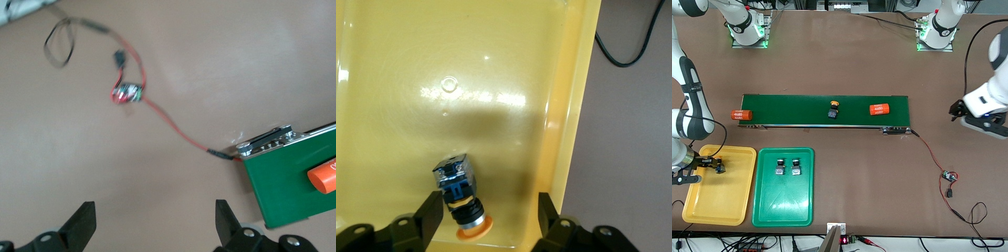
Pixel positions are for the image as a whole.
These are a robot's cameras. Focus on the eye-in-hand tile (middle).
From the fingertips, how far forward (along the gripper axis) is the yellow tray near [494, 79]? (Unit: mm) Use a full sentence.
In the pointing direction, the distance still to close between the jaws and the yellow tray near [494, 79] is 63 mm.
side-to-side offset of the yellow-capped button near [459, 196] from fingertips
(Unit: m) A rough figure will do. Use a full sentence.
I need to move sideways to line up with the yellow-capped button near [459, 196], and the move is 0.03 m left.
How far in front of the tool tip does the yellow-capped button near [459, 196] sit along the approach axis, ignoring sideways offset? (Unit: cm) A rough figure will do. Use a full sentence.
Looking down the gripper's axis, the fingertips are behind the yellow-capped button near [459, 196] by 2 cm.
